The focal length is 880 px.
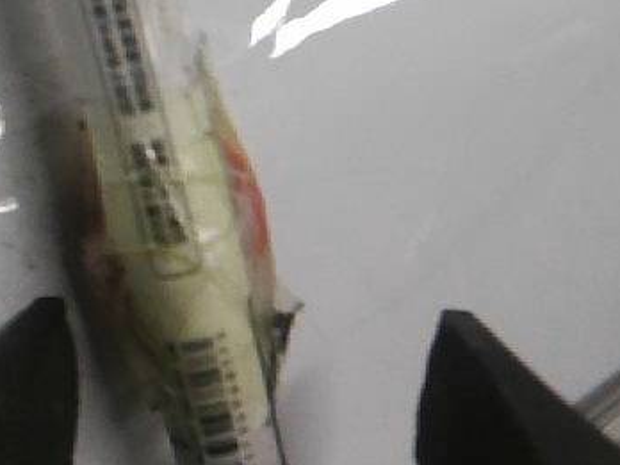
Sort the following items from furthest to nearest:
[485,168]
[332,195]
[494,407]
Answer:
[485,168] → [332,195] → [494,407]

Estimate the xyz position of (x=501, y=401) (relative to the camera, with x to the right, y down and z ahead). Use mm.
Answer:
(19, 17, 93)

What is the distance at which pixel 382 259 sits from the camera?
149mm

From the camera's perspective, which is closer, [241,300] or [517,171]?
[241,300]

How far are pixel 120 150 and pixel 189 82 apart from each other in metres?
0.01

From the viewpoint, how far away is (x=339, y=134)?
13.7 centimetres

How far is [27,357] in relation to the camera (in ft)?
0.31

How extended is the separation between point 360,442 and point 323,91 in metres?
0.06

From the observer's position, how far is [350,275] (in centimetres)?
14.5

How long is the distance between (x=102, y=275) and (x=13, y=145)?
20mm

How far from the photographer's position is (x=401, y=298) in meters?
0.15

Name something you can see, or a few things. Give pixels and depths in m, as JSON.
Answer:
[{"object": "pen", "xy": [168, 264], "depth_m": 0.104}, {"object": "board", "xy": [535, 86], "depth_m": 0.166}]

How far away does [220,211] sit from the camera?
105mm

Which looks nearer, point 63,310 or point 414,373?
point 63,310

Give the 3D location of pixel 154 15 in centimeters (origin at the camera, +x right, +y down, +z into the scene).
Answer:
(-1.7, -2.4, 9.5)

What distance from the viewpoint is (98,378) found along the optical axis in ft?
0.40

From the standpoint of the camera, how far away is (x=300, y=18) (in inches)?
5.02
